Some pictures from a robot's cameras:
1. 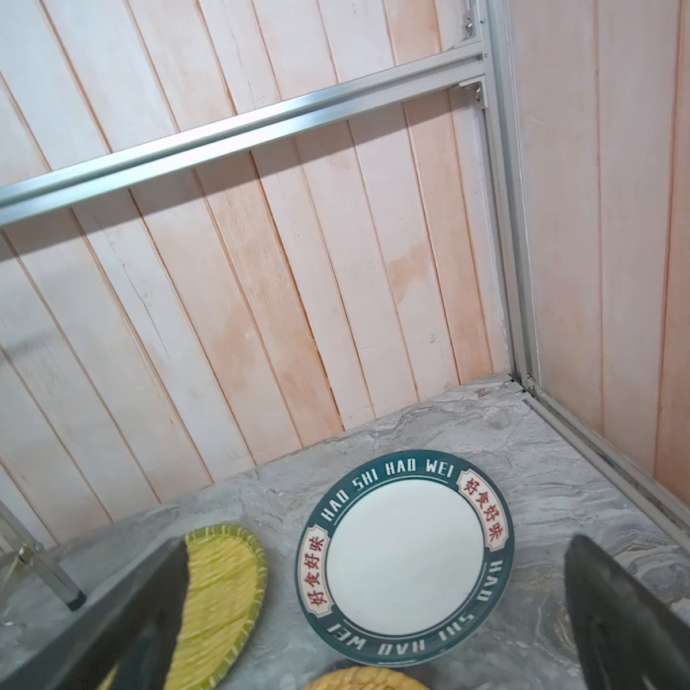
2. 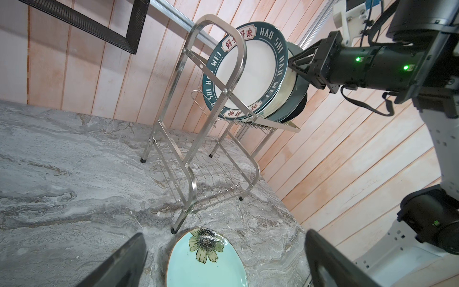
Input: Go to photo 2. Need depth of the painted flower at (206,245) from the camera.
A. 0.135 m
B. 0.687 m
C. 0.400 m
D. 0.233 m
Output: C
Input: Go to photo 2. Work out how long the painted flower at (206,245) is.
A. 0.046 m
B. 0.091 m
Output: B
